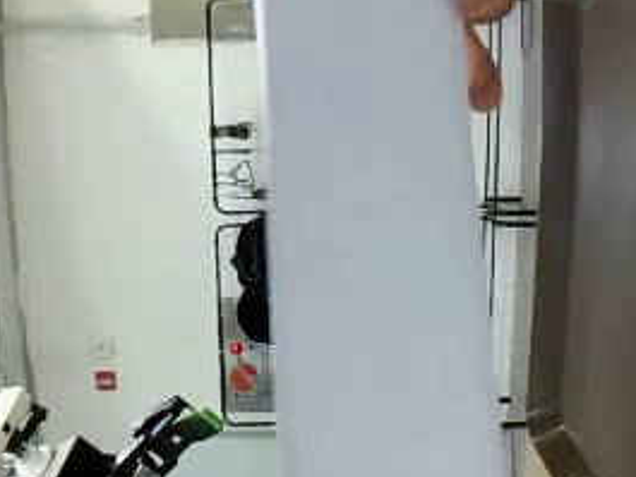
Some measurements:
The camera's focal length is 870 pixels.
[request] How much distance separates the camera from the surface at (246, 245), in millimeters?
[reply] 4108 millimeters
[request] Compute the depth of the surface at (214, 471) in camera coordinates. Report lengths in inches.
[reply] 177.3 inches
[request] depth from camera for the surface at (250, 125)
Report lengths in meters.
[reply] 4.159 meters
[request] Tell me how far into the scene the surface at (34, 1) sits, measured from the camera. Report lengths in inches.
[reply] 160.8 inches
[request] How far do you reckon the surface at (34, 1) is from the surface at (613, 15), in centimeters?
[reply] 401.8 centimeters
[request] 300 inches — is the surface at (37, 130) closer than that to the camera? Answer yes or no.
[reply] Yes
